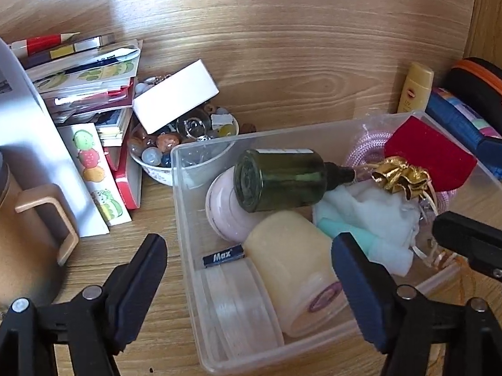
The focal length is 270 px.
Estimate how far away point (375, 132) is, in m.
0.217
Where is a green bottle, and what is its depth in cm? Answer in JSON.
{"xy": [278, 179], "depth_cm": 16.6}
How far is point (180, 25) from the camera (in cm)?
24.3
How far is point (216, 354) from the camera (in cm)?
9.6
